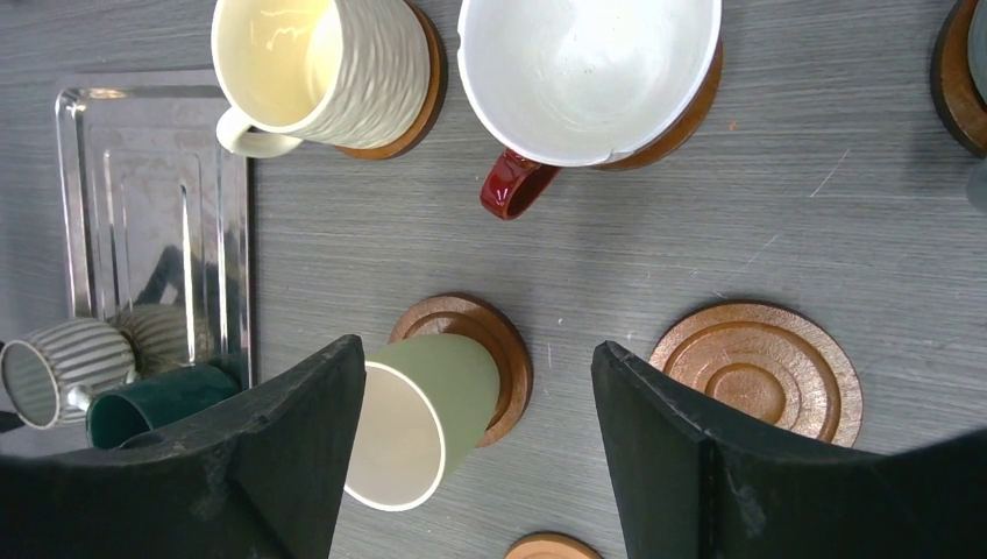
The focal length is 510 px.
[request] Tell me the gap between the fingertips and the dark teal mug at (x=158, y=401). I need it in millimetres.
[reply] 363 millimetres
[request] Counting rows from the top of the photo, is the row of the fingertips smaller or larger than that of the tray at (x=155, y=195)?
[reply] larger
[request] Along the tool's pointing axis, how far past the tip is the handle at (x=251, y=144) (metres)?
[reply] 0.198 metres
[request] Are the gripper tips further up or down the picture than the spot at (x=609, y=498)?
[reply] up
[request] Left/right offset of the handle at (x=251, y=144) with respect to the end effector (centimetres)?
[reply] left 15.0 centimetres
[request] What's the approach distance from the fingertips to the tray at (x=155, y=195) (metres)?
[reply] 0.277 metres
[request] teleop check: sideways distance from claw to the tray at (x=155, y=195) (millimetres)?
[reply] left 301 millimetres
